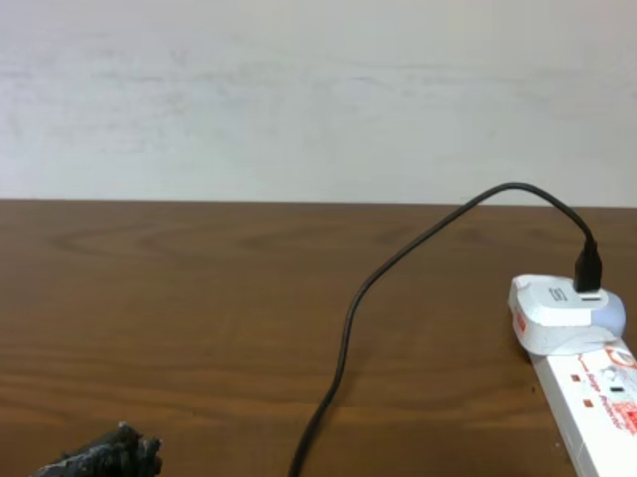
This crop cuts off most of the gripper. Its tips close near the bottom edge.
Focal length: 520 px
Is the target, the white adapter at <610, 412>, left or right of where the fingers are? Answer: right
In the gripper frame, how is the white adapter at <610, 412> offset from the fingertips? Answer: right: 12.6 centimetres, down: 12.1 centimetres, forward: 17.0 centimetres
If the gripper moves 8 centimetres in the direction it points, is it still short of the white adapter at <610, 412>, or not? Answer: yes
